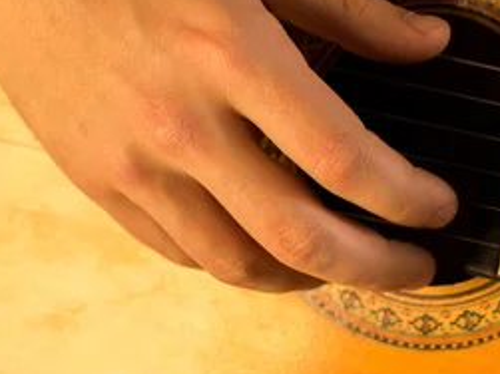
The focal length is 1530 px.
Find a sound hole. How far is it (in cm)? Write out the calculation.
Position in the image: (451, 140)
Edge pixels: (443, 14), (487, 273)
Size in the image = sqrt((487 - 443)^2 + (273 - 14)^2) = 263 px
Real size: about 8.4 cm
Distance = focal length * real size / size in the image = 1530 * 8.4 / 263 = 48.9 cm
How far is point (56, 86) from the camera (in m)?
0.465
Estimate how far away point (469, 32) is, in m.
0.498
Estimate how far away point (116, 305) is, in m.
0.520
